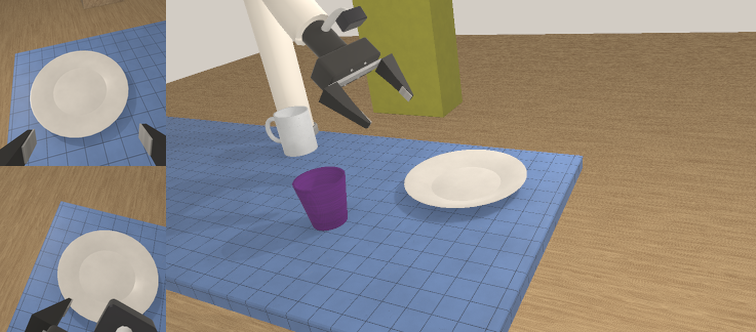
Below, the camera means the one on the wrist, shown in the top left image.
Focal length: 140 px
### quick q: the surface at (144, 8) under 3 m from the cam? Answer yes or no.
yes

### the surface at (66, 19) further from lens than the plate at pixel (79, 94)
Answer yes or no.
yes

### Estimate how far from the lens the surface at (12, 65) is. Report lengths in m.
approx. 1.363 m

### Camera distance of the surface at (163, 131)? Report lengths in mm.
approx. 258 mm

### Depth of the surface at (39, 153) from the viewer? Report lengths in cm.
approx. 27.2 cm

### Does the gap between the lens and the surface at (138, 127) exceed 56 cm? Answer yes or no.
no

